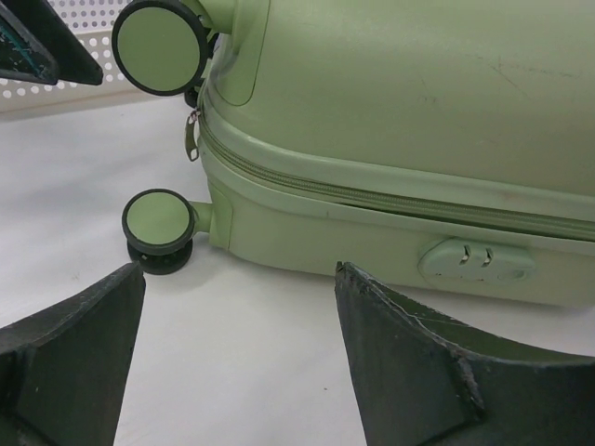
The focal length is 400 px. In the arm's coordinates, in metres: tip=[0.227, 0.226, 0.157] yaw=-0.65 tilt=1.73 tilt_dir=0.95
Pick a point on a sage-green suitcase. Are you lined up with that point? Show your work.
Sage-green suitcase: at (417, 149)
Where the gripper would land if lowered straight down: (198, 430)
Gap right in the picture ≈ 0.103 m
Gap up in the picture ≈ 0.102 m
Picture right, in the arm's axes = (cos(yaw), sin(yaw)) = (cos(-0.65), sin(-0.65)) = (0.796, -0.605)
Picture up, in the arm's axes = (-sin(yaw), cos(yaw)) = (0.605, 0.796)
Move = gap right · picture right + gap up · picture up = 0.103 · (0.796, -0.605) + 0.102 · (0.605, 0.796) = (0.144, 0.019) m
Target = tip + move = (0.227, 0.226) + (0.144, 0.019) = (0.371, 0.245) m
Length of the move = √(0.144² + 0.019²) = 0.145 m
Lined up (within 0.02 m)? 0.145 ≥ 0.02, so no
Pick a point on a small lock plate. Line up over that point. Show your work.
Small lock plate: at (467, 260)
Where the gripper would land if lowered straight down: (198, 430)
Gap right in the picture ≈ 0.172 m
Gap up in the picture ≈ 0.092 m
Picture right, in the arm's axes = (cos(yaw), sin(yaw)) = (cos(-0.65), sin(-0.65)) = (0.796, -0.605)
Picture up, in the arm's axes = (-sin(yaw), cos(yaw)) = (0.605, 0.796)
Move = gap right · picture right + gap up · picture up = 0.172 · (0.796, -0.605) + 0.092 · (0.605, 0.796) = (0.193, -0.031) m
Target = tip + move = (0.227, 0.226) + (0.193, -0.031) = (0.420, 0.195) m
Length of the move = √(0.193² + (-0.031)²) = 0.195 m
Lined up before the move (within 0.02 m)? 0.195 ≥ 0.02, so no
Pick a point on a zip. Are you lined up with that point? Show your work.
Zip: at (495, 218)
Where the gripper would land if lowered straight down: (198, 430)
Gap right in the picture ≈ 0.171 m
Gap up in the picture ≈ 0.095 m
Picture right, in the arm's axes = (cos(yaw), sin(yaw)) = (cos(-0.65), sin(-0.65)) = (0.796, -0.605)
Picture up, in the arm's axes = (-sin(yaw), cos(yaw)) = (0.605, 0.796)
Move = gap right · picture right + gap up · picture up = 0.171 · (0.796, -0.605) + 0.095 · (0.605, 0.796) = (0.194, -0.028) m
Target = tip + move = (0.227, 0.226) + (0.194, -0.028) = (0.421, 0.198) m
Length of the move = √(0.194² + (-0.028)²) = 0.196 m
Lined up (within 0.02 m)? 0.196 ≥ 0.02, so no
